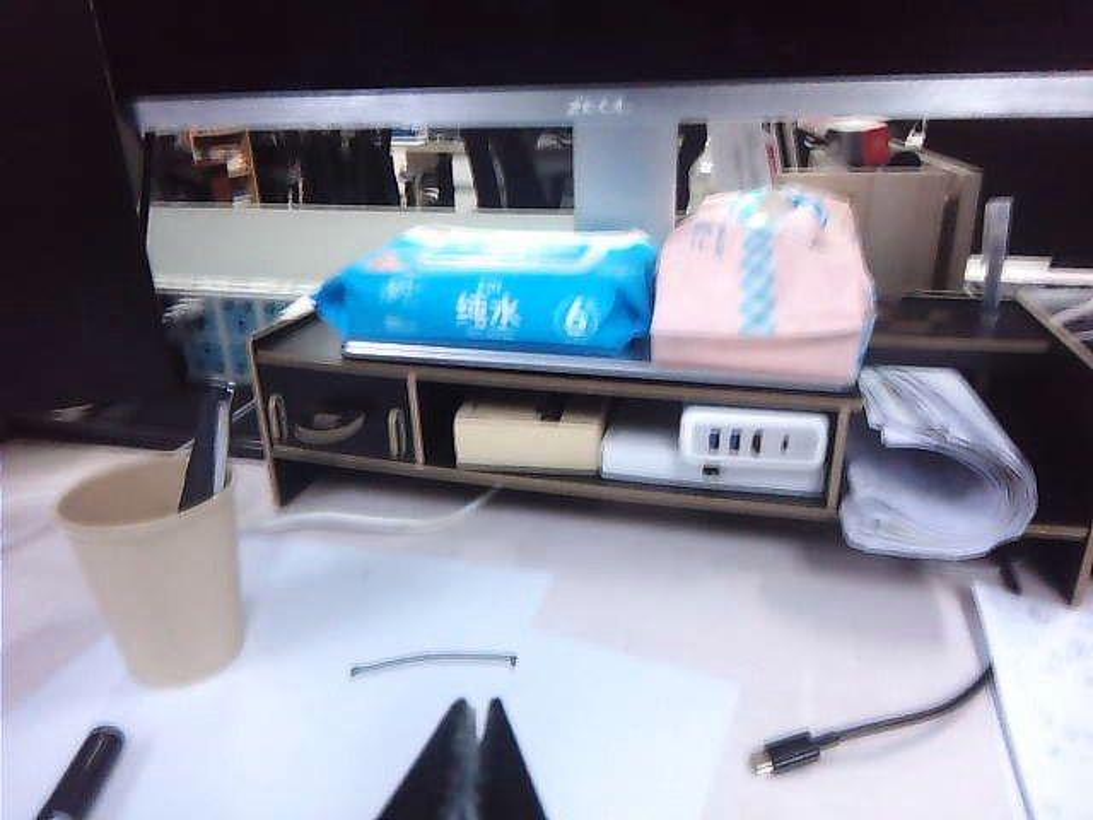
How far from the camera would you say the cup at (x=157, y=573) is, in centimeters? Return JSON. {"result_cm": 33.6}
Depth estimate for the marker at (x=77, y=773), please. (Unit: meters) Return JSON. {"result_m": 0.304}
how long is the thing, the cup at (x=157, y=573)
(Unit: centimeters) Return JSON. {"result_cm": 11.0}
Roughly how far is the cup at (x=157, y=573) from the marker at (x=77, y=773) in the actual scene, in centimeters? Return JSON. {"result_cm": 8.0}
